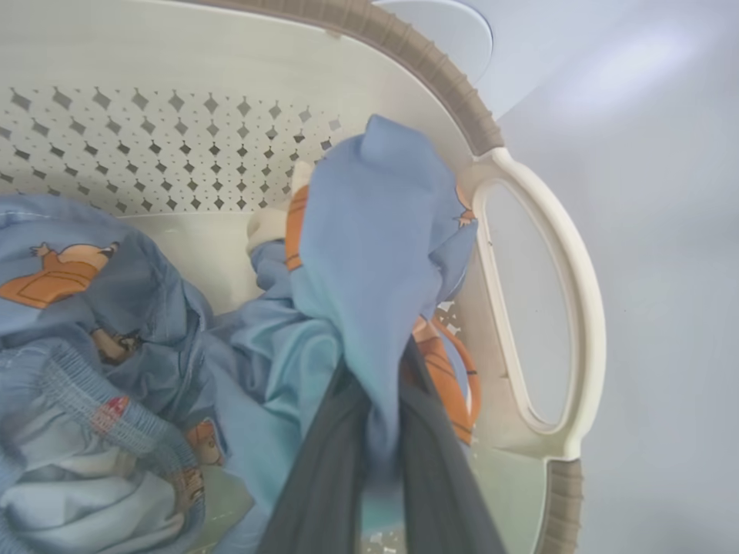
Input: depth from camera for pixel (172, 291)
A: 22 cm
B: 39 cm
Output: A
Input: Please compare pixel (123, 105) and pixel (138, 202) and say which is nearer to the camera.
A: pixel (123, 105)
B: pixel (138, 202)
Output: A
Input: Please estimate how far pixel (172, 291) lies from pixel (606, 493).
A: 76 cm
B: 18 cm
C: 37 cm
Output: C
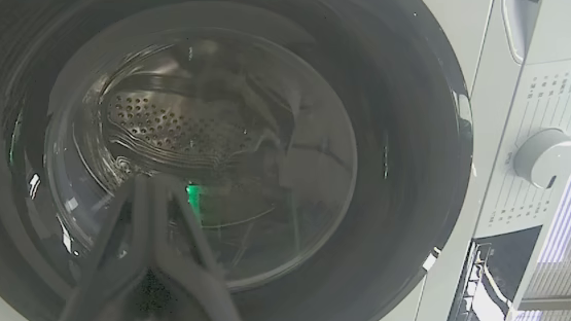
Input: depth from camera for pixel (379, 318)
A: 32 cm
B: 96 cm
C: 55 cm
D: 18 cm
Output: C
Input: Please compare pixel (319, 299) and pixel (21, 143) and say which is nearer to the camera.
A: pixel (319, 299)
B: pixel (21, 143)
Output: B
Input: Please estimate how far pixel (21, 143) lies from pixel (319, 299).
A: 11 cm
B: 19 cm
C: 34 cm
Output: C
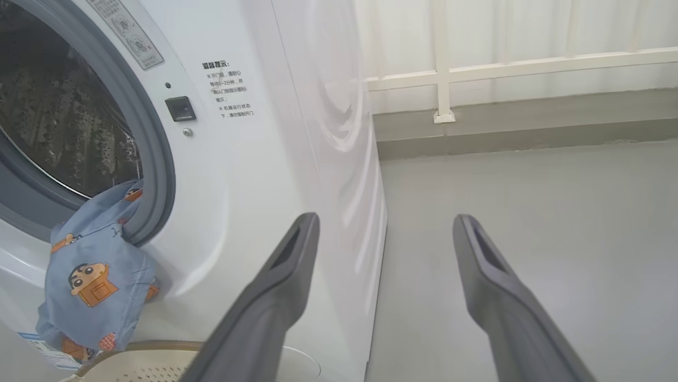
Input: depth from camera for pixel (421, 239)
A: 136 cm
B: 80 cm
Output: B
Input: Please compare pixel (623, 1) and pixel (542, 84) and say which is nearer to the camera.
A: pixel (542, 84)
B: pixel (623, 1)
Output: B
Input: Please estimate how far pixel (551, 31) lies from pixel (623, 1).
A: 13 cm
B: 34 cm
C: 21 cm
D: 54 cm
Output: C
